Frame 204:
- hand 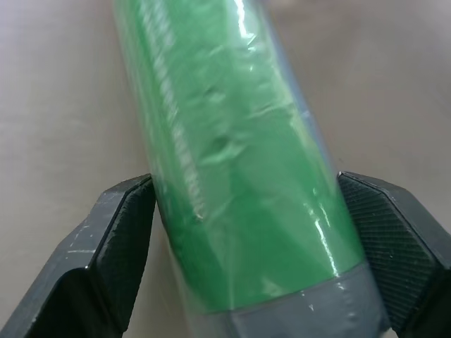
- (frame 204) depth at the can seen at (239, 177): 0.07 m
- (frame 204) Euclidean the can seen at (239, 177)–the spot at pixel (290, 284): 0.03 m
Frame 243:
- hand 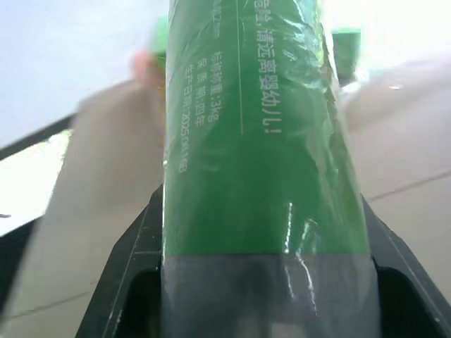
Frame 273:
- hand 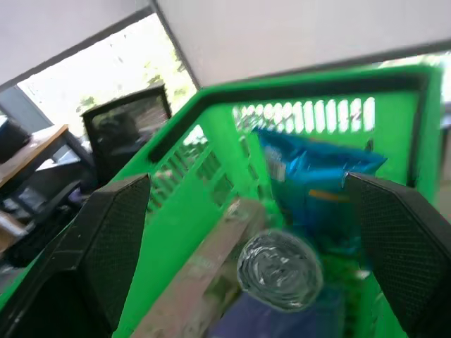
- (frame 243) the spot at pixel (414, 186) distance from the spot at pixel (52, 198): 0.41 m
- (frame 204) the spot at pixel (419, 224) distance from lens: 0.06 m
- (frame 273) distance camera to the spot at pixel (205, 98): 0.33 m
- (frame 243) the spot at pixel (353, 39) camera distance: 0.26 m
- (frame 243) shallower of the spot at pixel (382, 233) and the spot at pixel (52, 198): the spot at pixel (382, 233)
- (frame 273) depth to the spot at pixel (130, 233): 0.08 m
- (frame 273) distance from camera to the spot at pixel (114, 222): 0.07 m
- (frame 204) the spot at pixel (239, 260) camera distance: 0.06 m
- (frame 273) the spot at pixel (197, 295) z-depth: 0.28 m
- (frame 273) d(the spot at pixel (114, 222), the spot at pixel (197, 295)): 0.23 m
